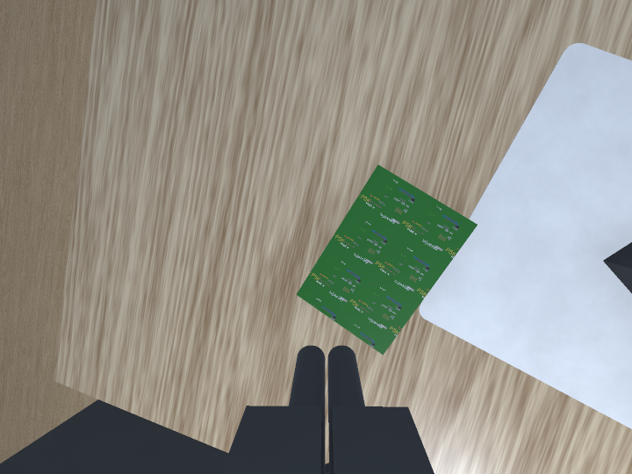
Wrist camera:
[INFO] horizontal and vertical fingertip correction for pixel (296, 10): left: 37 mm; up: 298 mm
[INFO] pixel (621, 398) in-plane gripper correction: right: 330 mm; down: 154 mm
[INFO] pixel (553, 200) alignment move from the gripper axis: right: 251 mm; up: 65 mm
